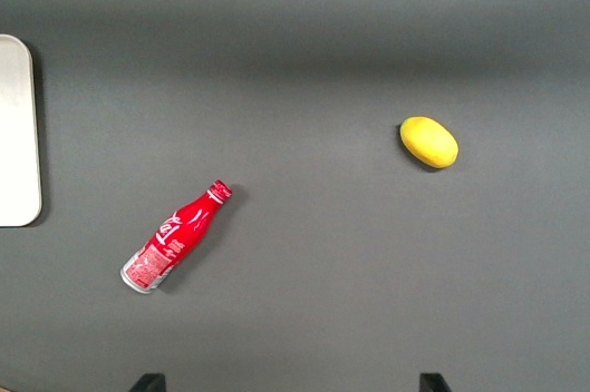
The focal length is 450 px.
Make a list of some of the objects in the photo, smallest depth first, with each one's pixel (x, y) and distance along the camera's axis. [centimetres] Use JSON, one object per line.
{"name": "yellow lemon", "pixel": [424, 137], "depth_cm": 53.8}
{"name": "red soda bottle", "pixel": [186, 227], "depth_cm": 54.3}

